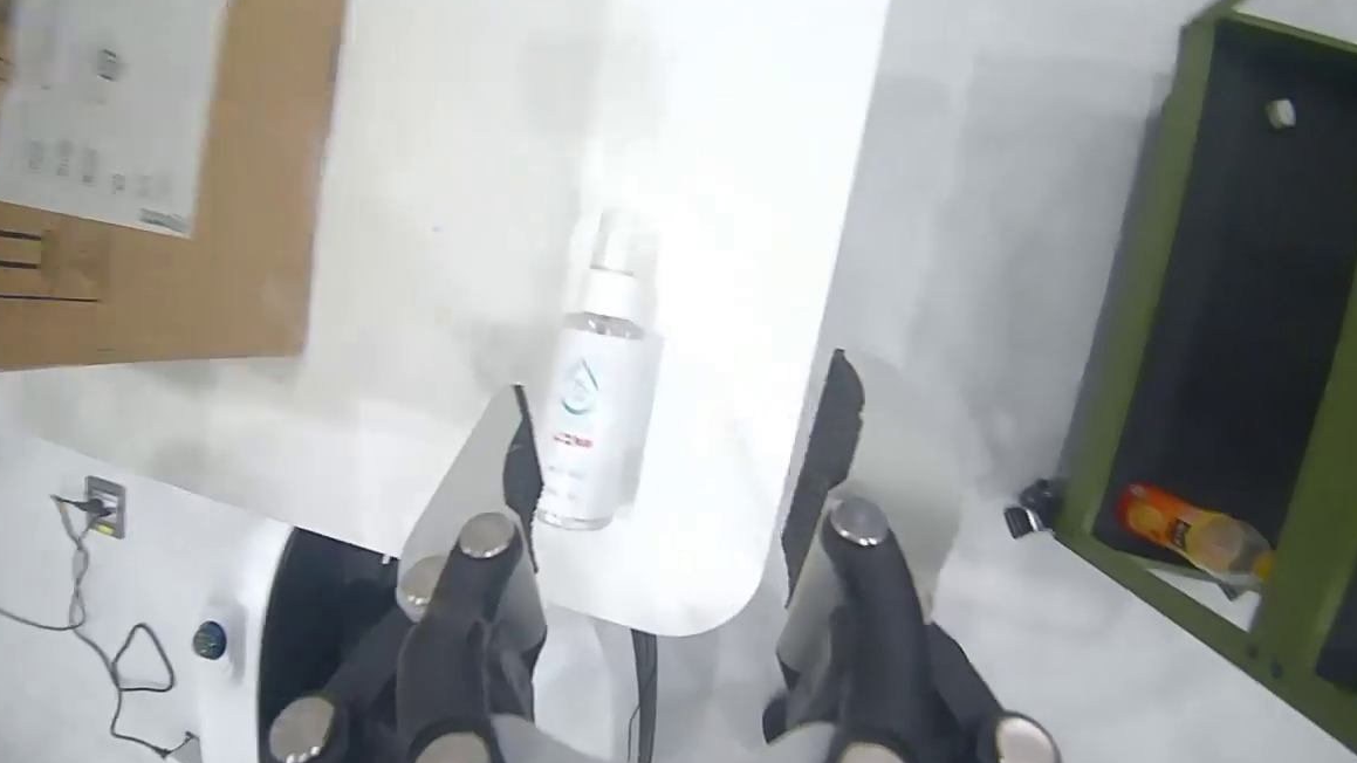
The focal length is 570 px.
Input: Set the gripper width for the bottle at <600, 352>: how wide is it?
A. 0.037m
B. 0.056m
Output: A
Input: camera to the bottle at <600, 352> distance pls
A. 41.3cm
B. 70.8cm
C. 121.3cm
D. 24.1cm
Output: D
